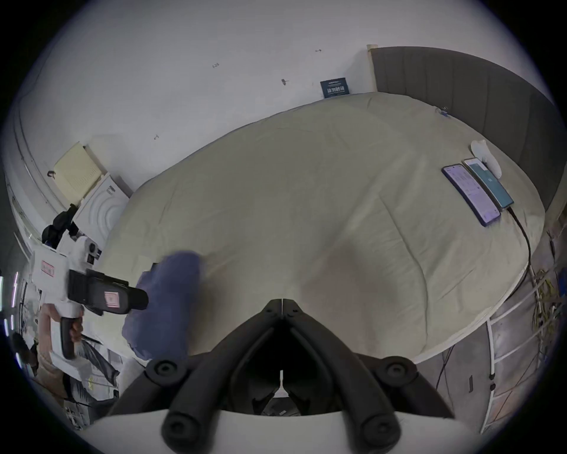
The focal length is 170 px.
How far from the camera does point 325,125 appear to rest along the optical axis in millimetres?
520

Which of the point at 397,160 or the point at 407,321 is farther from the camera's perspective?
the point at 397,160

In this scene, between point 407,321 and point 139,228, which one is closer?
point 407,321

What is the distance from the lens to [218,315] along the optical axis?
0.777 ft

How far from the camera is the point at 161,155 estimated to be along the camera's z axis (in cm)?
101.9

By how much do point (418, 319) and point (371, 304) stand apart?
0.068 m

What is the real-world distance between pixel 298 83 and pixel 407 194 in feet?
3.292

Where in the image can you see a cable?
(520,226)

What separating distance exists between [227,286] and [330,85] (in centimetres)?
120.9

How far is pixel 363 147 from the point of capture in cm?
36.8

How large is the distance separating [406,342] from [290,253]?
213 mm

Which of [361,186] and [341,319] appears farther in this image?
[361,186]

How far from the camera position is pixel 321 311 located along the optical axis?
0.646ft

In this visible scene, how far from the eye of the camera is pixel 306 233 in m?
0.276

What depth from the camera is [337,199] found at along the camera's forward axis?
296 millimetres

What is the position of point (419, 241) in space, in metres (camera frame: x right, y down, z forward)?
(0.205, 0.021, 0.198)

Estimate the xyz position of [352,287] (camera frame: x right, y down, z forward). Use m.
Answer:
(0.092, 0.079, 0.202)

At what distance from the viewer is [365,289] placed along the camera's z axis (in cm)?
19.4
